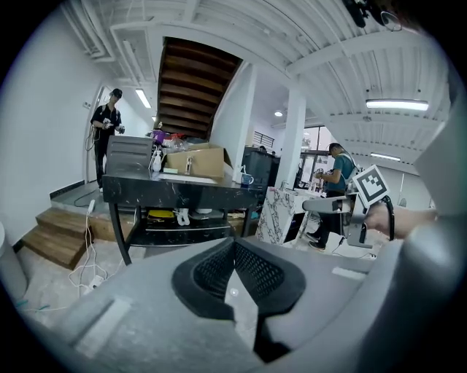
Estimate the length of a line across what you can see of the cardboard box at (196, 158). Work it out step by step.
Physical span ≈ 64.9 cm
Opposite edges: (166, 156), (230, 161)
Apparent span = sqrt((230 - 166)^2 + (161 - 156)^2) = 64 px
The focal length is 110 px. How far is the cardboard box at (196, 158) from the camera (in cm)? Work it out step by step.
Depth = focal length * physical span / apparent span = 110 * 64.9 / 64 = 111.5 cm
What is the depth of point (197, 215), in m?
1.186
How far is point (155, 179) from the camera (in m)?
0.537
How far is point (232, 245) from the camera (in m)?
0.095
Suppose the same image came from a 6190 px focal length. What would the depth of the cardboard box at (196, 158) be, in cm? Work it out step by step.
Depth = focal length * physical span / apparent span = 6190 * 64.9 / 64 = 6277.0 cm
